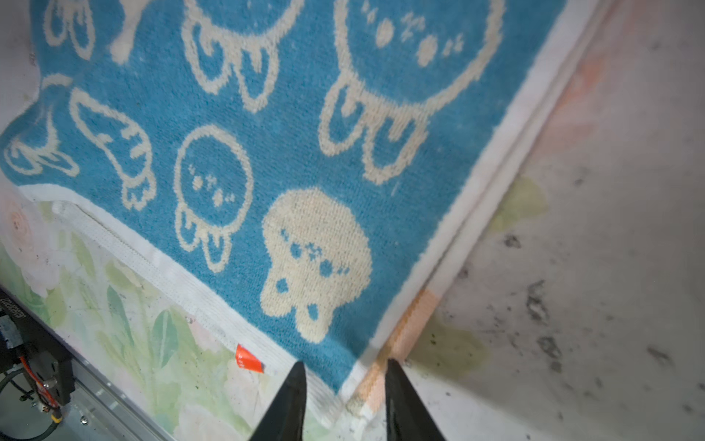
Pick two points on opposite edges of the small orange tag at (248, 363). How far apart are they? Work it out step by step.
Physical span ~ 1.9 cm
Edge pixels: (235, 352), (260, 373)
Apparent span = sqrt((260 - 235)**2 + (373 - 352)**2) = 33 px
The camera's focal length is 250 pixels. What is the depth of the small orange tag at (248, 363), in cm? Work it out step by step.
Depth = focal length * physical span / apparent span = 250 * 1.9 / 33 = 14.4 cm
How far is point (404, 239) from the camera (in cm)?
9.3
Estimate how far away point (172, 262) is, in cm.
14.3
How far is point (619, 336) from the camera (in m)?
0.08
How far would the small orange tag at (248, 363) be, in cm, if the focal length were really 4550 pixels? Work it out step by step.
Depth = focal length * physical span / apparent span = 4550 * 1.9 / 33 = 262.0 cm
